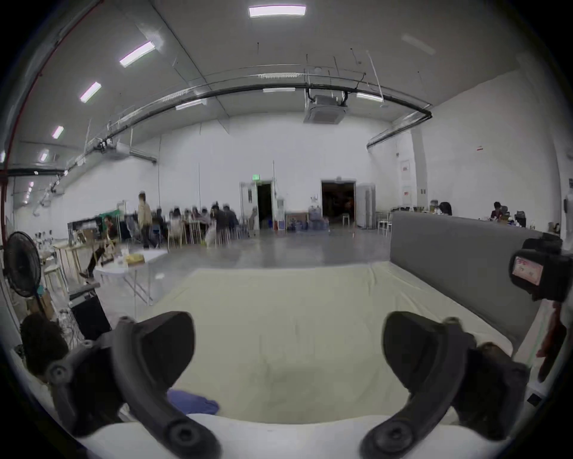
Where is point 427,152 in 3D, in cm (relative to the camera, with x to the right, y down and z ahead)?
(632.3, -348.1, 537.8)

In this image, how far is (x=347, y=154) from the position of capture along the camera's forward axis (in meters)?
6.817

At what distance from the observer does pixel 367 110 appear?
18.922 ft

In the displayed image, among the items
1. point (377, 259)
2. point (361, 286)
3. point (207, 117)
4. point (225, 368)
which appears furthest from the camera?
point (207, 117)

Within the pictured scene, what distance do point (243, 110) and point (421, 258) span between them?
782.6cm

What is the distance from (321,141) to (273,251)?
17.858 ft

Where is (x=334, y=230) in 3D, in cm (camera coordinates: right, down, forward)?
(182.6, 3.1, 635.6)

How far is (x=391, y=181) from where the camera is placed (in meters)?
6.992

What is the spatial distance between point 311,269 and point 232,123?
24.908ft

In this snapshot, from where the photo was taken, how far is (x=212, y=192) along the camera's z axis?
697.0cm

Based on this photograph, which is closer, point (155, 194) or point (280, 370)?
point (280, 370)

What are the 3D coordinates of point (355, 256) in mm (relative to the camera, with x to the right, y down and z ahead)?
(1449, 558, 3368)

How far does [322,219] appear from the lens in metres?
6.666

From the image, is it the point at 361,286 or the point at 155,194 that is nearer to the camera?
the point at 361,286

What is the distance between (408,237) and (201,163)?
7.961 m

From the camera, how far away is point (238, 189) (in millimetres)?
6996

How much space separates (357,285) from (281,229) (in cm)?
592.4

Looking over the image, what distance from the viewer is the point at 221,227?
4.814m

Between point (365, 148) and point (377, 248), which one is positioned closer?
point (377, 248)

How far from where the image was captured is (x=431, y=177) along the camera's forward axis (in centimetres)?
549.9

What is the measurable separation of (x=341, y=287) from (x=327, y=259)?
219.3 centimetres

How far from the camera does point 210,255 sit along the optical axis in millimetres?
3813

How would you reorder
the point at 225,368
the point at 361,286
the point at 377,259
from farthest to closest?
the point at 377,259
the point at 361,286
the point at 225,368
